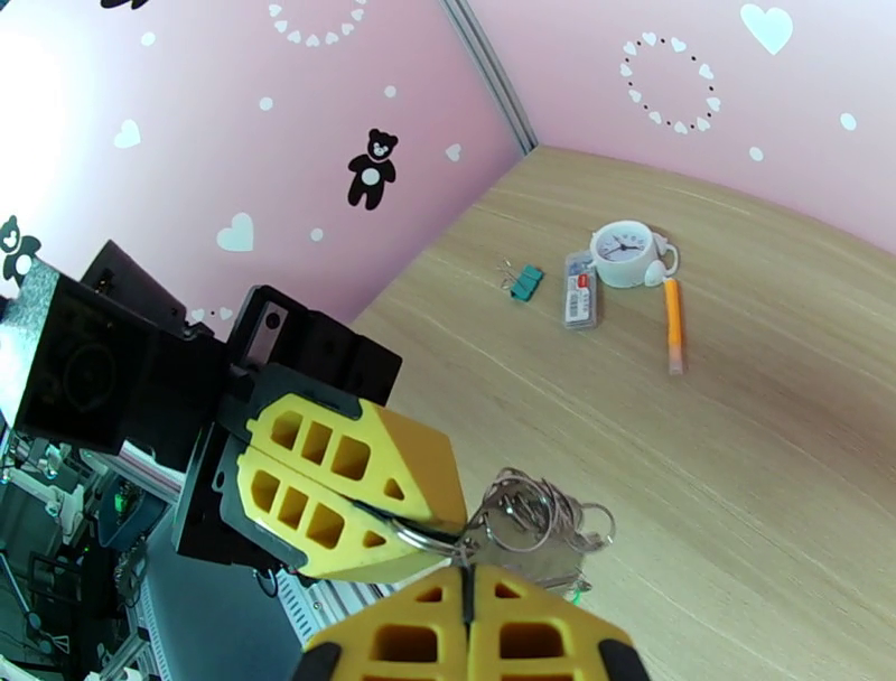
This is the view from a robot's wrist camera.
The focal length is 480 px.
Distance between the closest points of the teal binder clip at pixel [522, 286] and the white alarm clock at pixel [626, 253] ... 9 cm
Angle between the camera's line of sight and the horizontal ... 41°
